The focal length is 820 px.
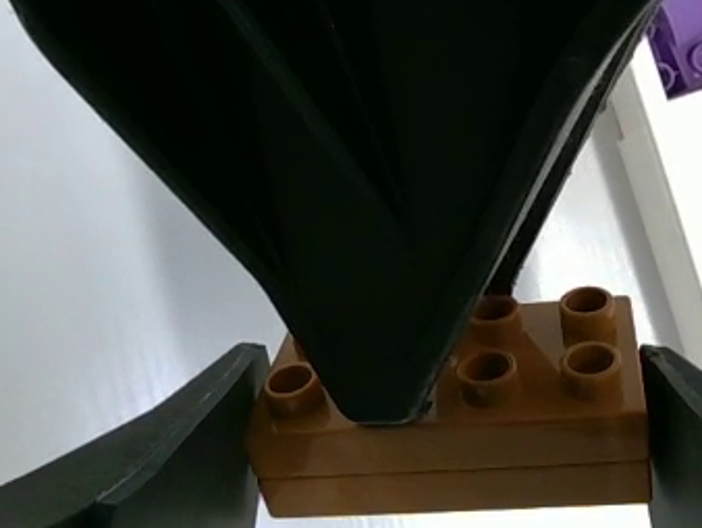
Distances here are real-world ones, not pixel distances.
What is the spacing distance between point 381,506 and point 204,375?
35 mm

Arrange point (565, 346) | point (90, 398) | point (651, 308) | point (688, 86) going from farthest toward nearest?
point (90, 398)
point (651, 308)
point (688, 86)
point (565, 346)

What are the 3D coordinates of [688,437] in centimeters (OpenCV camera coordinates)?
(4.6, 2.4, 10.7)

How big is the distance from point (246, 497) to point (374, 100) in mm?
71

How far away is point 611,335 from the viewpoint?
130mm

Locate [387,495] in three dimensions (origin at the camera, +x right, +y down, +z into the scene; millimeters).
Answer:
(6, 37, 131)

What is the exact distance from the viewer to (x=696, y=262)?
8.14 inches

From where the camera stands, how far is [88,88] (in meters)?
0.092

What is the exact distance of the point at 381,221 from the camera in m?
0.098

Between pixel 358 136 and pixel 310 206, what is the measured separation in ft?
0.047

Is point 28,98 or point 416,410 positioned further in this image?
point 28,98

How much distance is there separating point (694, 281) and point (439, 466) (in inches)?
4.88

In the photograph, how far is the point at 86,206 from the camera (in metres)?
0.283

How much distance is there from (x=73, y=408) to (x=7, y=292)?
4.4 cm

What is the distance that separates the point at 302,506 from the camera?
13.6cm

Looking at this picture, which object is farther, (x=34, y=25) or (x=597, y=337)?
(x=597, y=337)

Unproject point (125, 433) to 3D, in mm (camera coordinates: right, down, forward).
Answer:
(-28, 21, 107)

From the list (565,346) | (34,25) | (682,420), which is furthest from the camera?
(565,346)

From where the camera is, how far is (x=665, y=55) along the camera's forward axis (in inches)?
9.63

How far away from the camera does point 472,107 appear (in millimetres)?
84

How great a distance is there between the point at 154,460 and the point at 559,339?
2.64 inches

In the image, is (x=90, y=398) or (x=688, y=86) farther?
(x=90, y=398)

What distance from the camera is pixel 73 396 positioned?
0.939 ft
